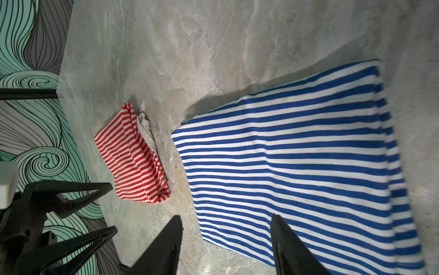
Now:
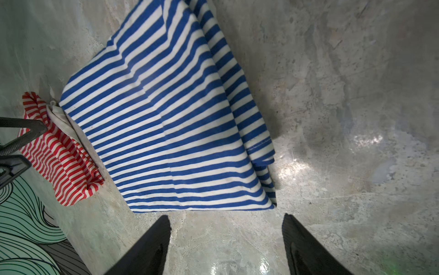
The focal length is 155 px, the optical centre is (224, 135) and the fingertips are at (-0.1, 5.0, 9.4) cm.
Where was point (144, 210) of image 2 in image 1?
[219, 245]
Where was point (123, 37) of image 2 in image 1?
[268, 107]
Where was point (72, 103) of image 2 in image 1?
[183, 137]
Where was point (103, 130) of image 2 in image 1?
[203, 166]
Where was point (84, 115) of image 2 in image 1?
[189, 149]
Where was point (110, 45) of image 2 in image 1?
[243, 103]
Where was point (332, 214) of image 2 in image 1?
out of view
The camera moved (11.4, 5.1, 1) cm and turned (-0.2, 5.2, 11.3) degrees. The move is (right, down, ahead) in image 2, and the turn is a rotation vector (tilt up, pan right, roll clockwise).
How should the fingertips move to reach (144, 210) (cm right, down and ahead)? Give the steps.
Same point in image 1: (219, 245)
Lens distortion: small
Without the rotation = (219, 245) rotated by (0.2, -5.2, -11.3) degrees = (227, 244)
Shift in x = 227 - 144 = 83 px
Pixels from centre = 227 - 224 = 3 px
Depth = (focal length × move right - pixels from centre × move ahead) / shift = (155 × 11.4 - 3 × 1) / 83 = (1767 - 3) / 83 = 1764 / 83 = 21.3 cm
Right of the camera ≈ -11.2 cm
Down from the camera ≈ 9.7 cm
From the fingertips = (right, down, depth) - fingertips = (-11.2, 9.7, 21.3) - (-0.1, 5.0, 9.4) = (-11.1, 4.7, 11.9) cm
Would the fingertips close on that exact spot? no
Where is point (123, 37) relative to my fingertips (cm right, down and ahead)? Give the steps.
Same point in image 1: (268, 107)
Lens distortion: small
Without the rotation = (268, 107) rotated by (0.2, -5.2, -11.3) degrees = (247, 100)
Shift in x = 247 - 123 = 124 px
Pixels from centre = 247 - 224 = 23 px
Depth = (focal length × move right - pixels from centre × move ahead) / shift = (155 × 11.4 - 23 × 1) / 124 = (1767 - 23) / 124 = 1744 / 124 = 14.1 cm
Right of the camera ≈ -9.3 cm
Down from the camera ≈ -8.4 cm
From the fingertips = (right, down, depth) - fingertips = (-9.3, -8.4, 14.1) - (-0.1, 5.0, 9.4) = (-9.2, -13.4, 4.7) cm
Would the fingertips close on that exact spot? no
